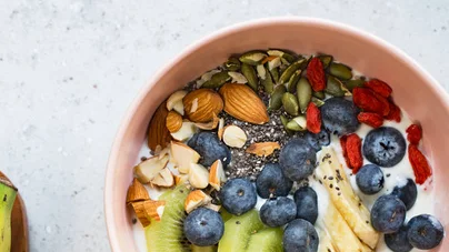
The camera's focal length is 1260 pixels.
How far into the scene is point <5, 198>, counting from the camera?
Roughly 47.3 centimeters from the viewpoint.
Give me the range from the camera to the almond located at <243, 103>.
It's 47.5 centimeters away.
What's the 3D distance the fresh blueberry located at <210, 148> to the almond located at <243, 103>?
Straight line: 2.2 centimeters.
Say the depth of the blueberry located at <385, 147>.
It's about 46.4 centimeters away.
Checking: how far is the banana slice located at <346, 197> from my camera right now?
About 46.4 centimeters from the camera.
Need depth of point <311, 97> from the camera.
About 47.4 centimeters.
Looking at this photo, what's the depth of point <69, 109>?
It's 50.5 centimeters away.
